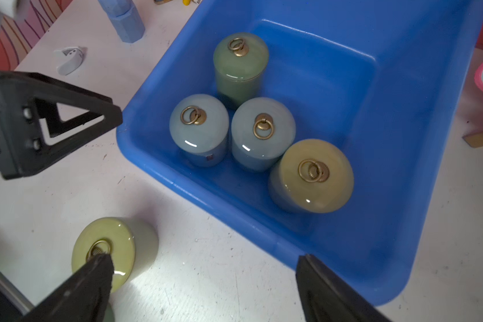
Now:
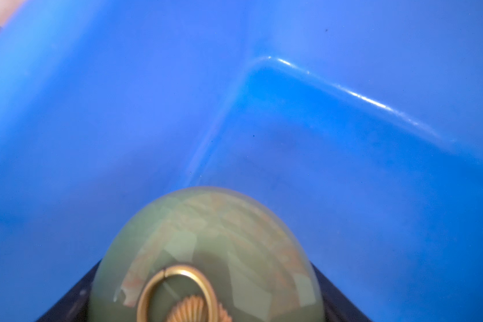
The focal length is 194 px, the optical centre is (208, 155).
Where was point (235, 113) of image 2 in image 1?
hidden
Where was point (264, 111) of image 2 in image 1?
hidden
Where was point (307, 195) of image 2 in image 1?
[279, 69]
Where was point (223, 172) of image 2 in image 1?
hidden
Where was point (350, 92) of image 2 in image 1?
[296, 29]
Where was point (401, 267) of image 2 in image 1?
[316, 89]
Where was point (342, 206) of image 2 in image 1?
[293, 71]
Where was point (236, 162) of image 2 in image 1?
hidden
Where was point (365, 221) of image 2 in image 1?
[302, 75]
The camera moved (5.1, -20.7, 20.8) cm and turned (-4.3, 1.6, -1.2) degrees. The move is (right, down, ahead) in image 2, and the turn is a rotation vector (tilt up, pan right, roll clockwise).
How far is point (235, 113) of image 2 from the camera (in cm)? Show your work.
Same point in image 1: hidden, so can't triangulate
Estimated depth ≈ 16.8 cm
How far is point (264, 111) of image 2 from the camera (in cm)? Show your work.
Same point in image 1: hidden, so can't triangulate
Estimated depth ≈ 16.7 cm
